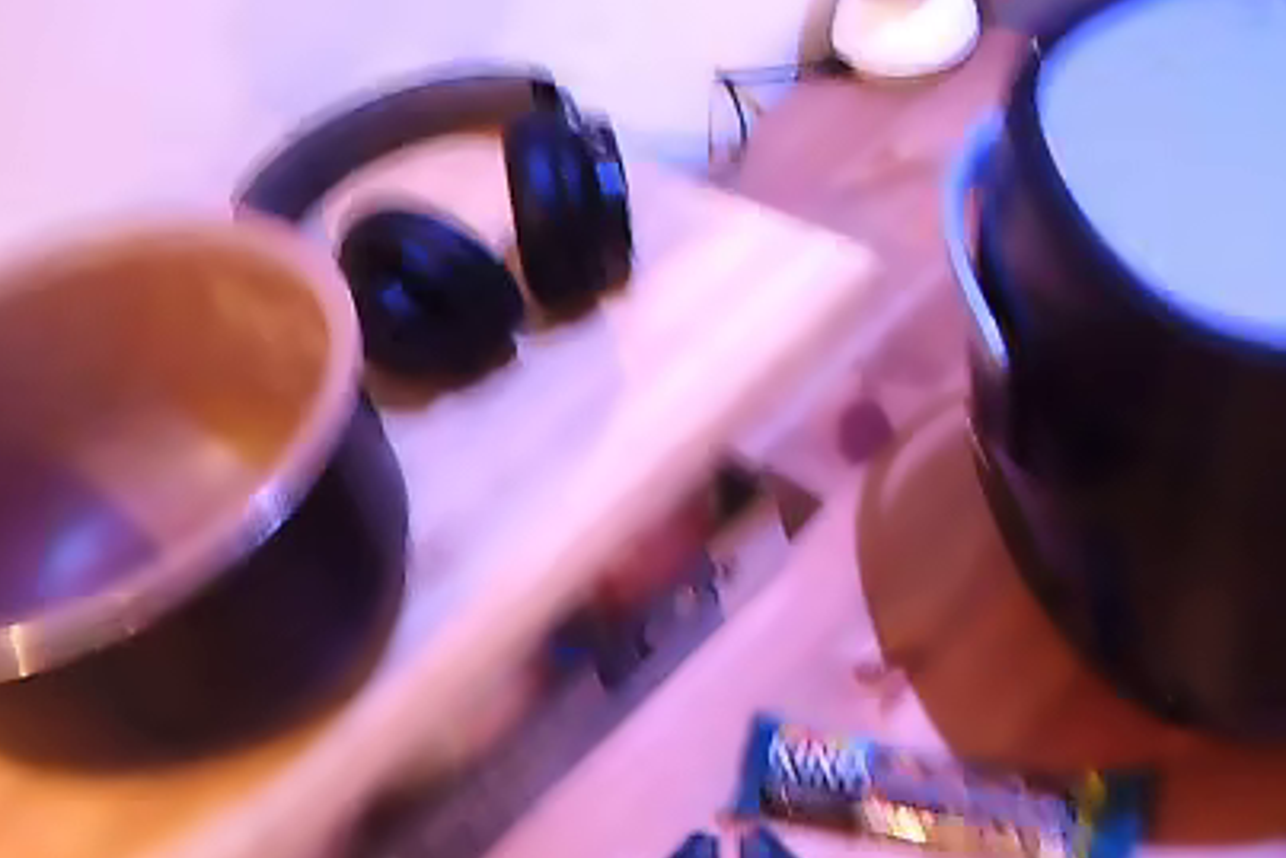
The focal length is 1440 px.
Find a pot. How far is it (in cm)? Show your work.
Position in the image: (94, 511)
Endpoints: (3, 265), (141, 756)
Size in pixels = √((141 − 3)² + (756 − 265)²) = 510 px
True size ≈ 16.1 cm
Depth = focal length × true size ÷ size in pixels = 1440 × 16.1 ÷ 510 = 45.5 cm
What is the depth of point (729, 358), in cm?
52.7
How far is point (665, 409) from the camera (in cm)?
51.7
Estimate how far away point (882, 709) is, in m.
0.58
